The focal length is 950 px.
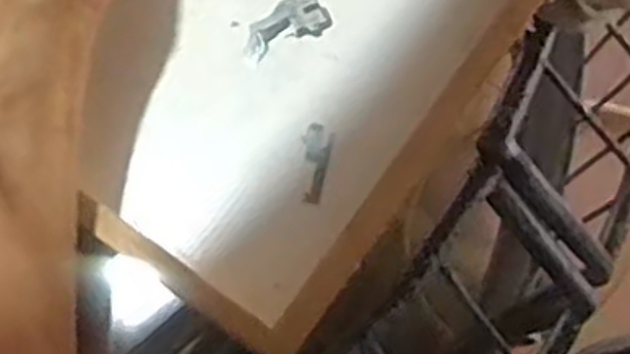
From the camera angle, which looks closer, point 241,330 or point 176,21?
point 241,330

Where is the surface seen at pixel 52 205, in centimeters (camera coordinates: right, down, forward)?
(-9.8, 1.1, 35.7)

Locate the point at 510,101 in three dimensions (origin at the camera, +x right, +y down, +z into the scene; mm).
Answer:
(131, -50, 636)

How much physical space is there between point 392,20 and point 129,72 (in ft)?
0.393

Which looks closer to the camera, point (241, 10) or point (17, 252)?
point (17, 252)

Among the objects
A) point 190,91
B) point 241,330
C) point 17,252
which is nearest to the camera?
point 17,252

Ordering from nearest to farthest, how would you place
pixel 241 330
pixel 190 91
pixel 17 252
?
1. pixel 17 252
2. pixel 241 330
3. pixel 190 91

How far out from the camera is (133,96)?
1.378 ft

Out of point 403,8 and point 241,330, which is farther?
point 403,8

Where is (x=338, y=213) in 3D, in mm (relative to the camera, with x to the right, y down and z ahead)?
(10, 16, 414)

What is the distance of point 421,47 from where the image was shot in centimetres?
43.1

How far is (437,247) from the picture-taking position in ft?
2.064

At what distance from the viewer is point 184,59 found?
42.5cm

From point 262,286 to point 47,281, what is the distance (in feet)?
0.294

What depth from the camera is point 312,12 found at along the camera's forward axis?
1.394 ft

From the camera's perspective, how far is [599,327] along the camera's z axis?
1.603 meters

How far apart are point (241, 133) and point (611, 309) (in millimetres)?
1330

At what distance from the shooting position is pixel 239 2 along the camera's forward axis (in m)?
0.429

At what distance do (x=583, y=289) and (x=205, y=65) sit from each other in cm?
44.6

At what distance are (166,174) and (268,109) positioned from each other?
0.176 ft

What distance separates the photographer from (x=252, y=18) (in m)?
0.428

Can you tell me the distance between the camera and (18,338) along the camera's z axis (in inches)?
13.62
